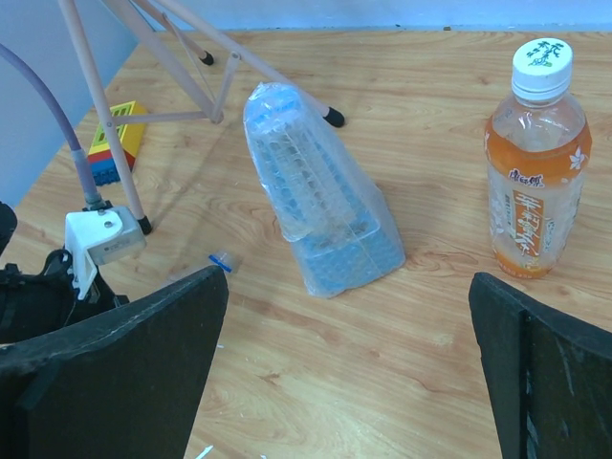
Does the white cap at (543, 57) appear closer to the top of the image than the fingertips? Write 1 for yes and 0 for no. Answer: 1
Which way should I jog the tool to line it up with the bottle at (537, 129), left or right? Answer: Right
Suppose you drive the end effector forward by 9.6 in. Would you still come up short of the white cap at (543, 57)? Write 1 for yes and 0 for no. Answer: 0
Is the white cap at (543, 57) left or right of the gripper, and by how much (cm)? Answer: Right: 10 cm
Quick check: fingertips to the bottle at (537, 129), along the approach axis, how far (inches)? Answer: 4 in
